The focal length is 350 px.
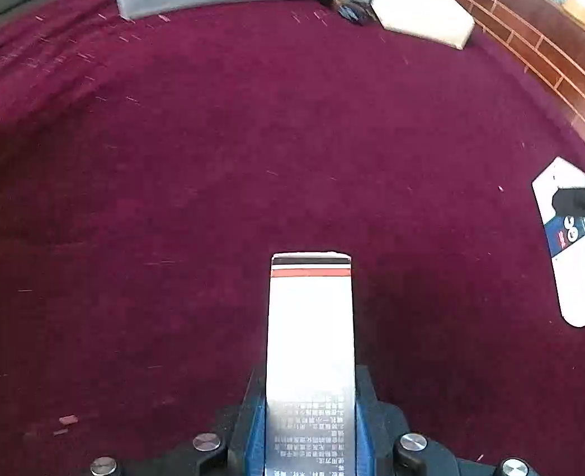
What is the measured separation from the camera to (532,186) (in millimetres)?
216

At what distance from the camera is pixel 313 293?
11.1cm

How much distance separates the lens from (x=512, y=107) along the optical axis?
10.73 inches

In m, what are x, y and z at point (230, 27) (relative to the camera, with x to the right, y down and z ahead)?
(-0.060, -0.205, 0.285)

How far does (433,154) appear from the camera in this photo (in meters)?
0.213

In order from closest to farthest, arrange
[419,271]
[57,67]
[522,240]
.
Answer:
[419,271] → [522,240] → [57,67]

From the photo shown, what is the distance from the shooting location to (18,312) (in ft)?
0.442

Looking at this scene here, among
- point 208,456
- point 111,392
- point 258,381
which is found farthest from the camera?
point 111,392

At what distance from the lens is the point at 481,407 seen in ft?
0.431

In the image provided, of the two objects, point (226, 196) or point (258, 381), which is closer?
point (258, 381)

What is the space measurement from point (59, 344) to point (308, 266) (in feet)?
0.403

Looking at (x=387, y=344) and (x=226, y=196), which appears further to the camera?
(x=226, y=196)

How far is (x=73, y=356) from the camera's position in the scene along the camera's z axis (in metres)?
0.128

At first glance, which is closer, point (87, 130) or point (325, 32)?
point (87, 130)

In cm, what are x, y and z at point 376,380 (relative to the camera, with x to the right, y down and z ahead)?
(3.6, 6.1, 13.6)

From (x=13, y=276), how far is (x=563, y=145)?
0.452m

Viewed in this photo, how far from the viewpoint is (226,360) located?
13.6 centimetres

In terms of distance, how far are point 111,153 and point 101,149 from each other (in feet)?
0.034

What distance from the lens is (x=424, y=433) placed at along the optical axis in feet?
0.408

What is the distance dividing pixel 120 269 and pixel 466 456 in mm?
187

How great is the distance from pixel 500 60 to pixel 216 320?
17.20 inches

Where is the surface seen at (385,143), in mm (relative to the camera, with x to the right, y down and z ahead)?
(59, -63, 212)

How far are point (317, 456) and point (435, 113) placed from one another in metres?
0.247
